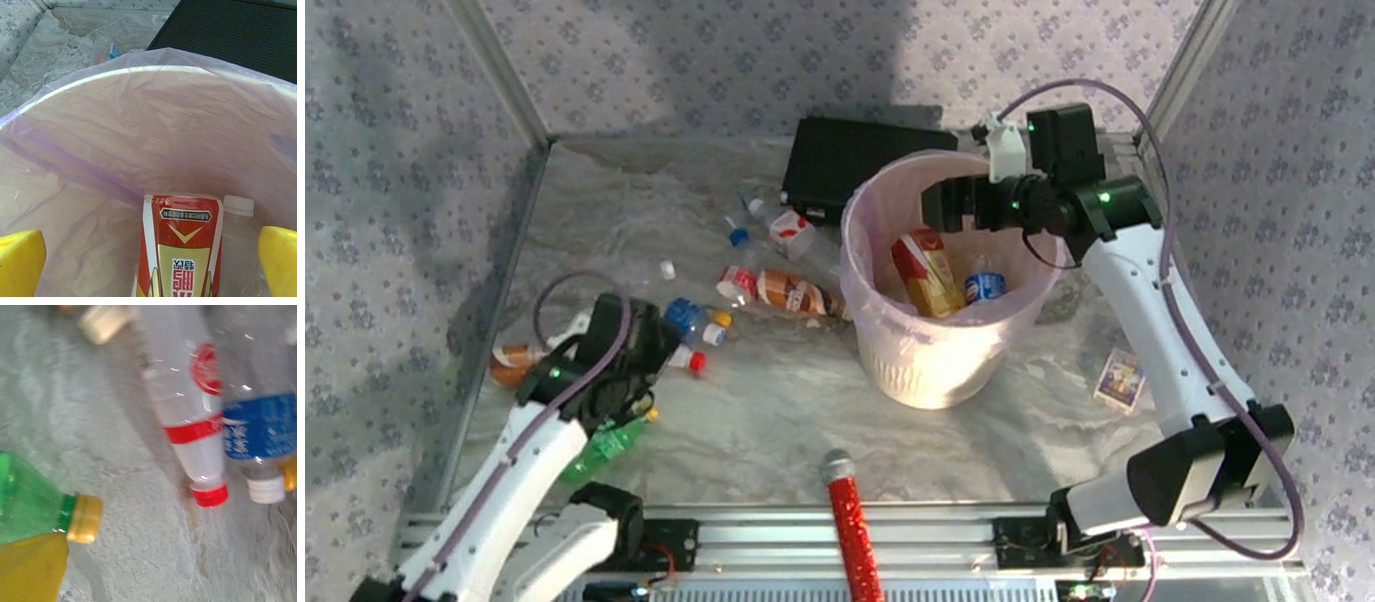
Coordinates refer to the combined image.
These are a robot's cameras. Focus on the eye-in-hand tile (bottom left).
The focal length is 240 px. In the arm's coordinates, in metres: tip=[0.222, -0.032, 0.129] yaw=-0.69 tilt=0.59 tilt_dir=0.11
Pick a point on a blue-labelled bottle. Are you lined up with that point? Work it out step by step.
Blue-labelled bottle: pixel (262, 429)
Where the gripper would land: (124, 492)
Error right in the image ≈ 0.089 m
Error up in the image ≈ 0.050 m
Image right, in the arm's axes = (cos(yaw), sin(yaw)) = (cos(-0.69), sin(-0.69)) = (0.771, -0.637)
Image up, in the arm's axes = (-sin(yaw), cos(yaw)) = (0.637, 0.771)
Move = error right × image right + error up × image up = 0.089 × (0.771, -0.637) + 0.050 × (0.637, 0.771) = (0.100, -0.018) m
Goal = tip + move = (0.222, -0.032) + (0.100, -0.018) = (0.322, -0.050) m
Length of the move = √(0.100² + (-0.018)²) = 0.102 m
Lined up (within 0.02 m)? 0.102 ≥ 0.02, so no
